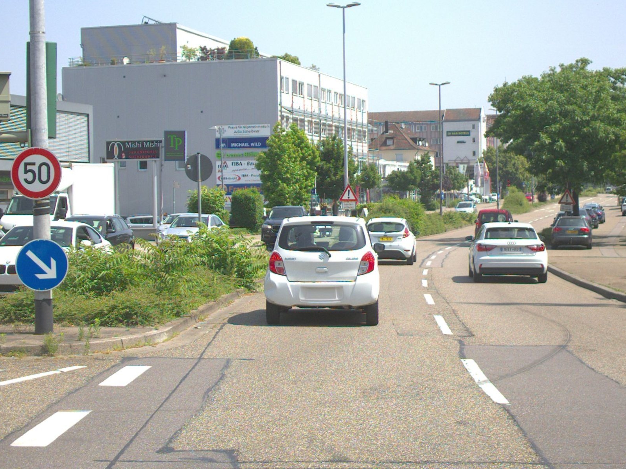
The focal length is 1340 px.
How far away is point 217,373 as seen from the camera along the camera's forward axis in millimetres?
13171

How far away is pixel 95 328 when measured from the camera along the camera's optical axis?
15.0 meters

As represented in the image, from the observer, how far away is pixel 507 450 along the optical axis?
9077 millimetres

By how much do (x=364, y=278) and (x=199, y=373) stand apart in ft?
17.0

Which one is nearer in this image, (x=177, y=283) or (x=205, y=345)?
(x=205, y=345)

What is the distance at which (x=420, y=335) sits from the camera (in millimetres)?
17715

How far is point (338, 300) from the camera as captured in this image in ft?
58.4

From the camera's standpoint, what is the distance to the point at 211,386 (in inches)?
475

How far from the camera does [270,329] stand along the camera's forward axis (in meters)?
18.2

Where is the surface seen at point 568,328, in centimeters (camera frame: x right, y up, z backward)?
(358, -132, -1880)

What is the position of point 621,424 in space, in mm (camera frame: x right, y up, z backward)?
(2373, -1451, -10322)

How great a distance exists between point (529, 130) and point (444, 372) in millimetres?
52578

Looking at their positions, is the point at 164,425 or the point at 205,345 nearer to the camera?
the point at 164,425

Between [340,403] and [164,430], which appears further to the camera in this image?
[340,403]

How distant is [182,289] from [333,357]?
439 centimetres

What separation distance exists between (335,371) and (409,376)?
80 cm

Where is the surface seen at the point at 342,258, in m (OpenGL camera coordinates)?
(0.39, -0.33, -18.04)

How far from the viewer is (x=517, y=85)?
73316 mm

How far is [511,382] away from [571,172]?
52025 millimetres

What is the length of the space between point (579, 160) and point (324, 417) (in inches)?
2091

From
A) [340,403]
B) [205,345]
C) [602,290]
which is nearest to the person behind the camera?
[340,403]

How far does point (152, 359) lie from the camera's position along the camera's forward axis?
564 inches

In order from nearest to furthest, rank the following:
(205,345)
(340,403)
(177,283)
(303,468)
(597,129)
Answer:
(303,468) → (340,403) → (205,345) → (177,283) → (597,129)
